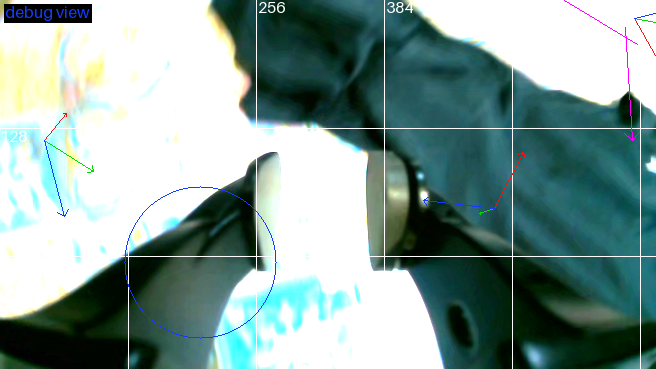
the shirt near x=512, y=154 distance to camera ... 10 inches.
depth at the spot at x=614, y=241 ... 10 inches.
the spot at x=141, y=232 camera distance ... 8 inches.
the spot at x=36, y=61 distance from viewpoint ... 9 inches.
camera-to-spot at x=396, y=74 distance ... 10 inches.
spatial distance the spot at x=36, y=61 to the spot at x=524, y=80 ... 17 inches.
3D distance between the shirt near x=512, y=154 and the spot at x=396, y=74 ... 5 inches.
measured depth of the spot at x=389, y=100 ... 10 inches.
